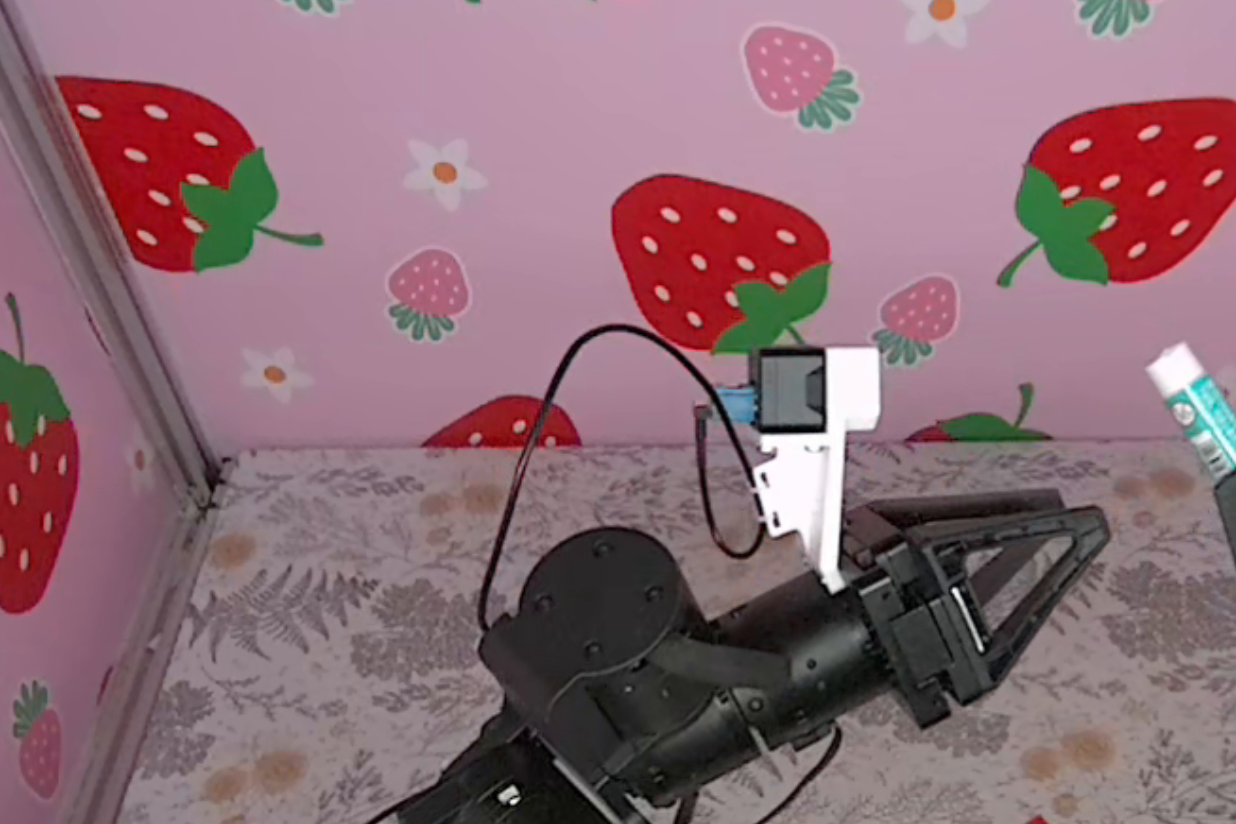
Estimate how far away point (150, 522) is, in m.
1.238
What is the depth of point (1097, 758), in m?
1.047
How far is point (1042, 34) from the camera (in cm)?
98.0
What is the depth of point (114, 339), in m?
1.125
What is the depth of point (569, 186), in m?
1.068
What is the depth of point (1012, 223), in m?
1.092
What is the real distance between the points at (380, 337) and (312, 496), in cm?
16.1
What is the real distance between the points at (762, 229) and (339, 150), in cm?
32.7
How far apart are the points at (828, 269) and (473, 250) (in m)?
0.287
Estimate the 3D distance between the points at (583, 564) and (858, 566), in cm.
10.7
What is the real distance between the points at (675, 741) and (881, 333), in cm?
72.7
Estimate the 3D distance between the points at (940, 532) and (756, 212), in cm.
66.2
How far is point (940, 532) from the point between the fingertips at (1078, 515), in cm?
7.8
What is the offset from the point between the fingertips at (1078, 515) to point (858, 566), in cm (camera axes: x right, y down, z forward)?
-8.9, 2.1, -3.5
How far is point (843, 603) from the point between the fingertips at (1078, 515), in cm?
10.6
